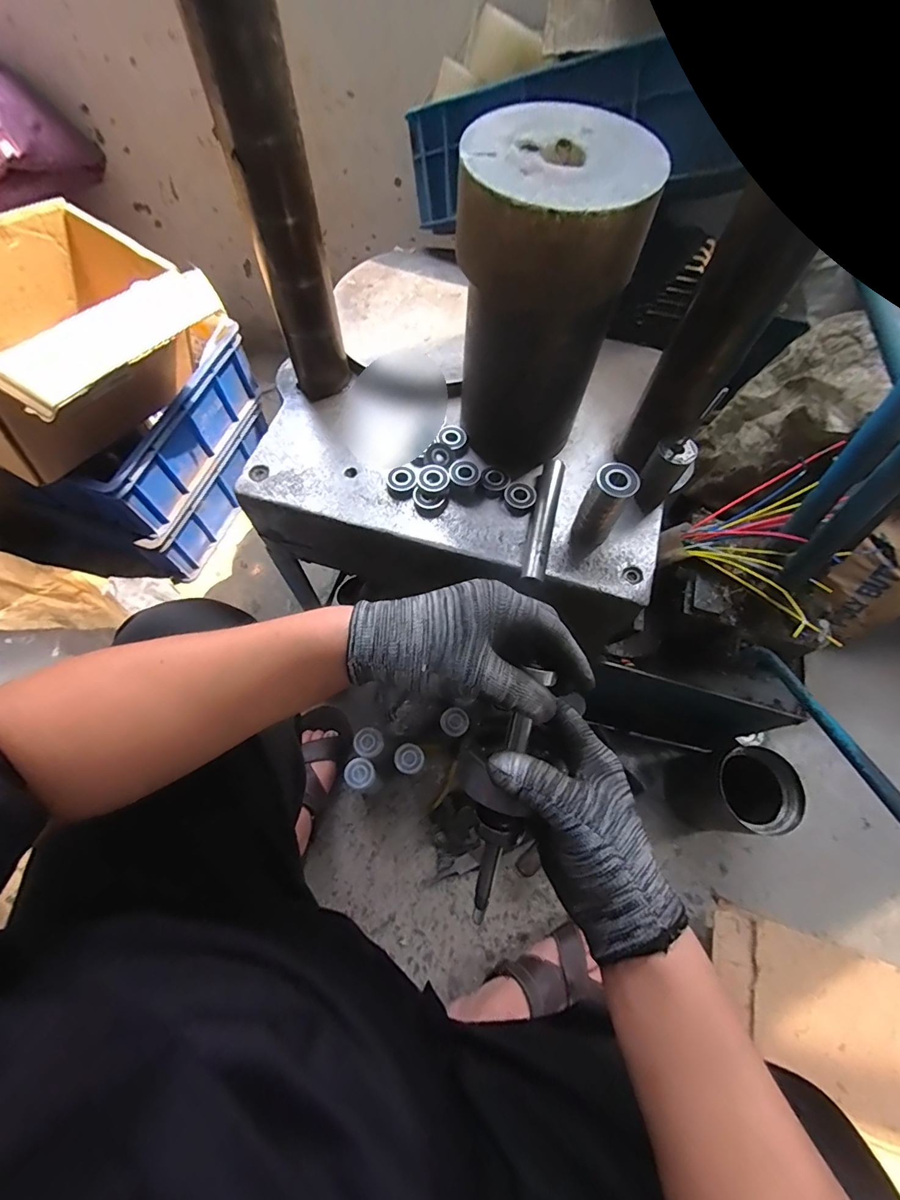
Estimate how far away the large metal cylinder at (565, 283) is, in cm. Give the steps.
Edge pixels: (609, 111), (483, 461)
Physical span ≈ 35.3 cm
Apparent span = √((609 − 483)² + (461 − 111)²) = 372 px
Focal length ≈ 470 px
Depth = focal length × physical span / apparent span = 470 × 35.3 / 372 = 44.6 cm
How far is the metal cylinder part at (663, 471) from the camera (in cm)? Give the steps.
Edge pixels: (690, 438), (642, 512)
Physical span ≈ 9.2 cm
Apparent span = √((690 − 642)² + (512 − 438)²) = 88 px
Depth = focal length × physical span / apparent span = 470 × 9.2 / 88 = 49.1 cm
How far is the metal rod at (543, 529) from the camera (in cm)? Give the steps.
Edge pixels: (554, 458), (531, 583)
Physical span ≈ 13.6 cm
Apparent span = √((554 − 531)² + (583 − 458)²) = 127 px
Depth = focal length × physical span / apparent span = 470 × 13.6 / 127 = 50.3 cm
